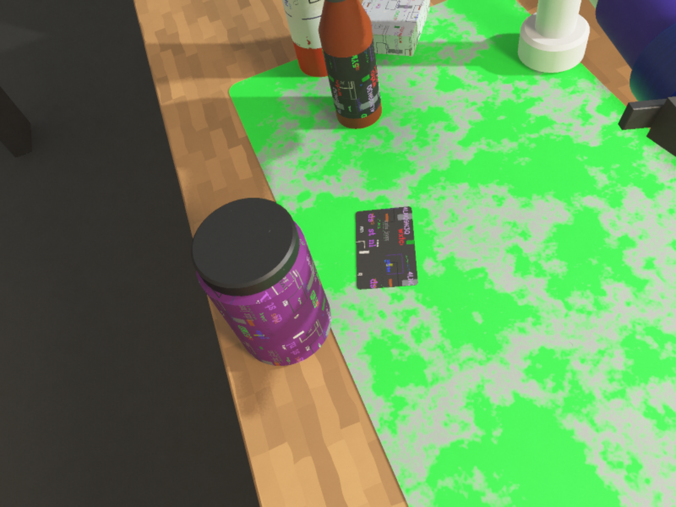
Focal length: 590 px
Q1. Given the jar at (263, 280) and the box at (396, 24), return the one closer to the camera.
[1] the box [2] the jar
A1. 2

Q2. How far apart are the jar at (263, 280) and the box at (396, 24) in real space, point to point?
[1] 41.0 centimeters [2] 79.1 centimeters [3] 294.8 centimeters [4] 152.7 centimeters
A2. 1

Q3. the spot at pixel (418, 24) vs the card at (385, 248), which is further away
[1] the card at (385, 248) [2] the spot at pixel (418, 24)
A3. 2

Q4. I need the actual distance from the spot at pixel (587, 27) to the spot at pixel (307, 229), not the on-screen one.
[1] 9.7 centimeters [2] 35.7 centimeters [3] 18.6 centimeters
A4. 2

Q5. I want the one farther from the camera, the spot at pixel (290, 83) or the spot at pixel (100, 332).
[1] the spot at pixel (100, 332) [2] the spot at pixel (290, 83)
A5. 1

Q6. Tell me the distance from the camera to the spot at pixel (353, 22).
[1] 52.3 centimeters [2] 11.6 centimeters [3] 5.5 centimeters [4] 24.7 centimeters
A6. 1

